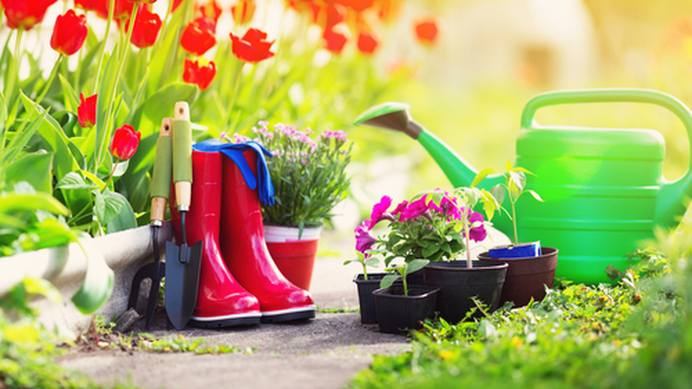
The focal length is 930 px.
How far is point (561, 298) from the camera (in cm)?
133.1
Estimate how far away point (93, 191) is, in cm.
125.7
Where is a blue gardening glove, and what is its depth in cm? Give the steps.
Position in the image: (244, 165)
Opposite edges: (205, 140), (273, 187)
Span in the image = √((273 − 205)² + (187 − 140)²) = 83 px
Actual span ≈ 12.0 cm
Distance from the camera = focal length × actual span ÷ span in the image = 930 × 12.0 ÷ 83 = 134.5 cm
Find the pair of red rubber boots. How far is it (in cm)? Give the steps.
Position in the image: (234, 251)
Opposite edges: (201, 151), (258, 323)
Span in the image = √((258 − 201)² + (323 − 151)²) = 181 px
Actual span ≈ 26.2 cm
Distance from the camera = focal length × actual span ÷ span in the image = 930 × 26.2 ÷ 181 = 134.6 cm
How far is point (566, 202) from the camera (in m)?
1.49
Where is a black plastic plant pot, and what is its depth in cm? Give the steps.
Position in the image: (465, 285)
Opposite edges: (428, 285), (504, 281)
Span in the image = √((504 − 428)² + (285 − 281)²) = 76 px
Actual span ≈ 10.5 cm
Distance from the camera = focal length × actual span ÷ span in the image = 930 × 10.5 ÷ 76 = 128.5 cm
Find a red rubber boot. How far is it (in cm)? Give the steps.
Position in the image: (213, 267)
Opposite edges: (194, 151), (226, 326)
Span in the image = √((226 − 194)² + (326 − 151)²) = 178 px
Actual span ≈ 25.2 cm
Distance from the camera = focal length × actual span ÷ span in the image = 930 × 25.2 ÷ 178 = 131.7 cm
